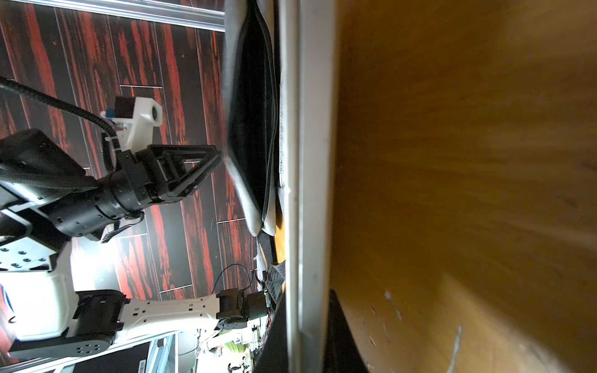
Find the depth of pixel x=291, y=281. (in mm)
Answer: around 61 millimeters
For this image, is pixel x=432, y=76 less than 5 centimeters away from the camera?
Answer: no
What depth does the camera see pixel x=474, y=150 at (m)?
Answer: around 0.077 meters
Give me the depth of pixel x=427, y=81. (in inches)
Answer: around 3.6 inches
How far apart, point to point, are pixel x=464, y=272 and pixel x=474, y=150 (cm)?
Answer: around 4.5 centimeters
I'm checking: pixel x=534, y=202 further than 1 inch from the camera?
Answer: yes
